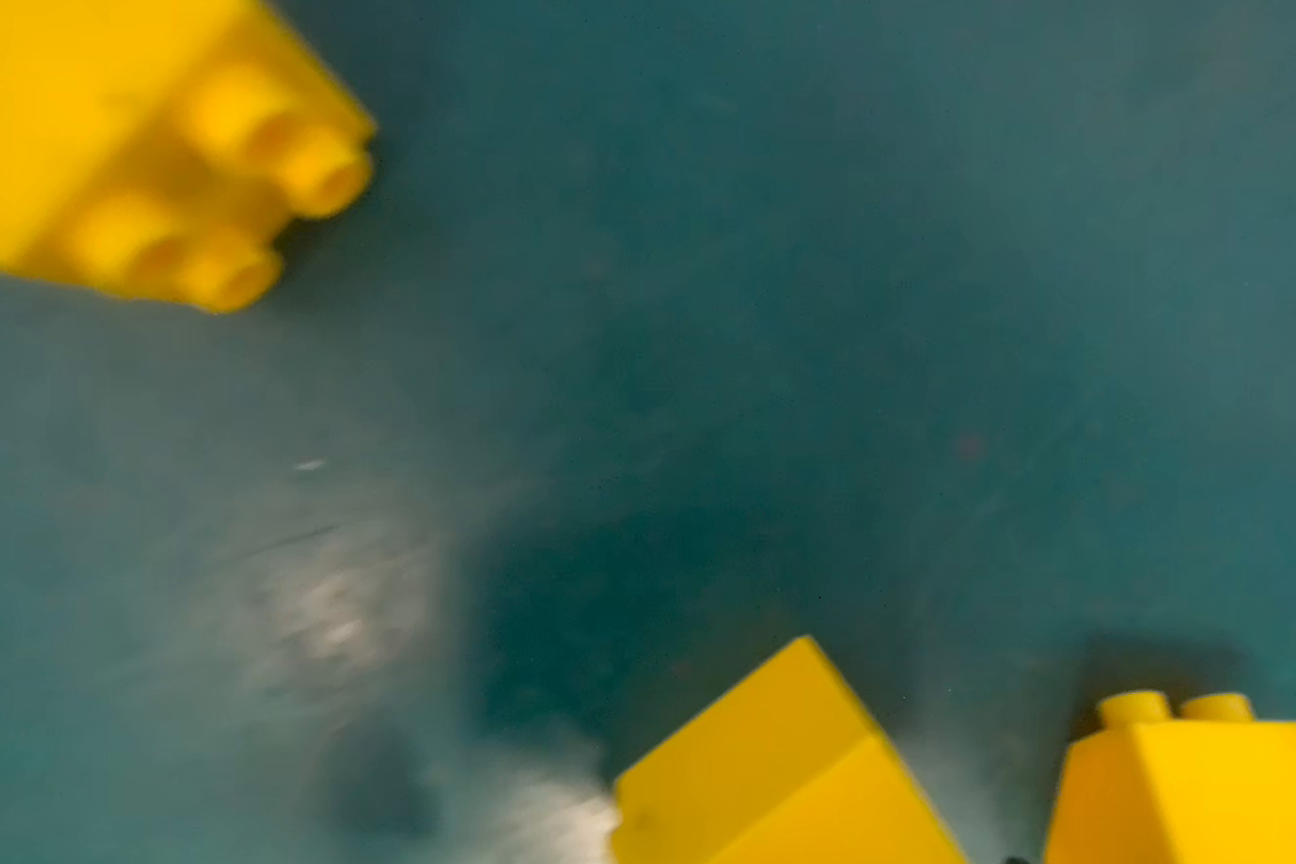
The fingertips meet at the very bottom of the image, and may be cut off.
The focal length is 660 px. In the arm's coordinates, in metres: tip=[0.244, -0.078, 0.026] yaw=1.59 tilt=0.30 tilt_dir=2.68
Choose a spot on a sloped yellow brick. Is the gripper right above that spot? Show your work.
Sloped yellow brick: at (1213, 834)
Going straight down, the gripper lands at: (699, 859)
Gap right in the image ≈ 0.076 m
Gap up in the image ≈ 0.002 m
Image right, in the arm's axes = (cos(yaw), sin(yaw)) = (cos(1.59), sin(1.59)) = (-0.019, 1.000)
Image up, in the arm's axes = (-sin(yaw), cos(yaw)) = (-1.000, -0.019)
Move = gap right × image right + gap up × image up = 0.076 × (-0.019, 1.000) + 0.002 × (-1.000, -0.019) = (-0.003, 0.076) m
Target = tip + move = (0.244, -0.078) + (-0.003, 0.076) = (0.241, -0.002) m
Length of the move = √((-0.003)² + 0.076²) = 0.076 m
Lined up (within 0.02 m)? 0.076 ≥ 0.02, so no
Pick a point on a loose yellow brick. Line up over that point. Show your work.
Loose yellow brick: at (795, 853)
Going straight down, the gripper lands at: (699, 859)
Gap right in the image ≈ 0.010 m
Gap up in the image ≈ 0.012 m
Image right, in the arm's axes = (cos(yaw), sin(yaw)) = (cos(1.59), sin(1.59)) = (-0.019, 1.000)
Image up, in the arm's axes = (-sin(yaw), cos(yaw)) = (-1.000, -0.019)
Move = gap right × image right + gap up × image up = 0.010 × (-0.019, 1.000) + 0.012 × (-1.000, -0.019) = (-0.012, 0.010) m
Target = tip + move = (0.244, -0.078) + (-0.012, 0.010) = (0.232, -0.068) m
Length of the move = √((-0.012)² + 0.010²) = 0.016 m
Lined up to begin with (within 0.02 m)? 0.016 < 0.02, so yes
